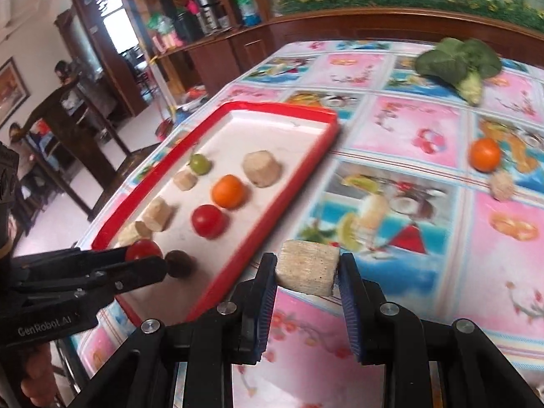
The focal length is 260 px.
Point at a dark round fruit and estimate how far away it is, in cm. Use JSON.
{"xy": [179, 262], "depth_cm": 19.6}
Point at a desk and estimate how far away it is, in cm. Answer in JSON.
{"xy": [515, 249], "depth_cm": 15.5}
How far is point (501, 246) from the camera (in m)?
0.162
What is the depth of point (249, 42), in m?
1.259
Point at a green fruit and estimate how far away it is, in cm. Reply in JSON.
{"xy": [200, 164], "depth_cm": 29.4}
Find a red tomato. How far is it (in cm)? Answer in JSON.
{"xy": [209, 221], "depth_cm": 22.0}
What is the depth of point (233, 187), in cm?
23.7
